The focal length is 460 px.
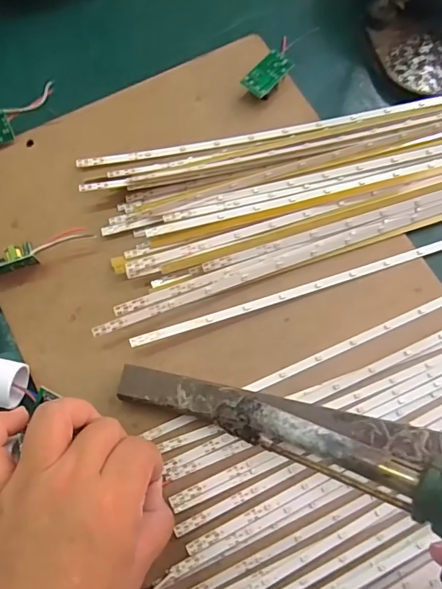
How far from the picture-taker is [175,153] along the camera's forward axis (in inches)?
13.52

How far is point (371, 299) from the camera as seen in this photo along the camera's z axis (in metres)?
0.311

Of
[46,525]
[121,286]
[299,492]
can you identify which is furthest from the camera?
[121,286]

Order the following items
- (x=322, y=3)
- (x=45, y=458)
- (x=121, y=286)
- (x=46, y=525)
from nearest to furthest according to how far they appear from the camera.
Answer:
(x=46, y=525) < (x=45, y=458) < (x=121, y=286) < (x=322, y=3)

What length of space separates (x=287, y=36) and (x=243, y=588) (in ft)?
1.281

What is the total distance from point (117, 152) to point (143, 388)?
6.94 inches

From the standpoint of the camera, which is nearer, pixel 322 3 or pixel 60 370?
pixel 60 370

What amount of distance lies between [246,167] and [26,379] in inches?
8.05

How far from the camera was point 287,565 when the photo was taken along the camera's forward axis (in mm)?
250

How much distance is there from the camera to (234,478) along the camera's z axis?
0.266 metres

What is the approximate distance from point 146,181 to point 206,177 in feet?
0.138

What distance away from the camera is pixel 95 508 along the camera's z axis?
19.0cm

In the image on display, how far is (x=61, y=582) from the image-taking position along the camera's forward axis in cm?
17.8

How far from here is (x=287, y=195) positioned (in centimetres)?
33.2

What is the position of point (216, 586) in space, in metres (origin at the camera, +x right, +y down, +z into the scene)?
(-0.003, 0.164, 0.245)

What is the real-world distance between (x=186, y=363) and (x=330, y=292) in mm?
105

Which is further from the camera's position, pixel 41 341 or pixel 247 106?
pixel 247 106

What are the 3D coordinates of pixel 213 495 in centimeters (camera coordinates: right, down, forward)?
(-0.5, 11.8, 26.1)

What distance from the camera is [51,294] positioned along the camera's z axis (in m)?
0.300

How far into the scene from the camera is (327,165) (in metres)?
0.338

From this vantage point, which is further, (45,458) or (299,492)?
(299,492)

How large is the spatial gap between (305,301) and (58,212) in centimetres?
17.9

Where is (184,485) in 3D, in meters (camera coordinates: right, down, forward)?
(-0.022, 0.113, 0.261)
